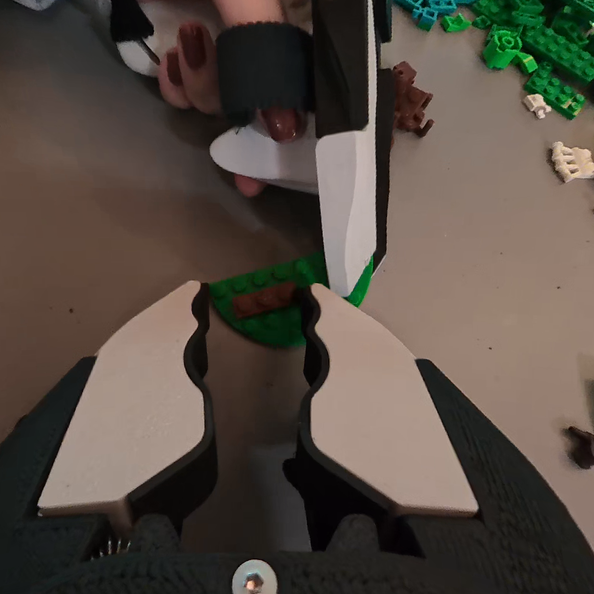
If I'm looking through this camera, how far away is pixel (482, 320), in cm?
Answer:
roughly 17.9cm
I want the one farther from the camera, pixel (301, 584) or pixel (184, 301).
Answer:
pixel (184, 301)
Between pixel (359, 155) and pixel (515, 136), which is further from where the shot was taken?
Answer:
pixel (515, 136)
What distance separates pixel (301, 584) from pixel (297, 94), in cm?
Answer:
roughly 12.1cm
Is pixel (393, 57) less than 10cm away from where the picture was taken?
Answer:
no
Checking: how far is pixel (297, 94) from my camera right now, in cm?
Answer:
roughly 12.1cm
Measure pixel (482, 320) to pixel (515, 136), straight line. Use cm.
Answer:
roughly 11.1cm
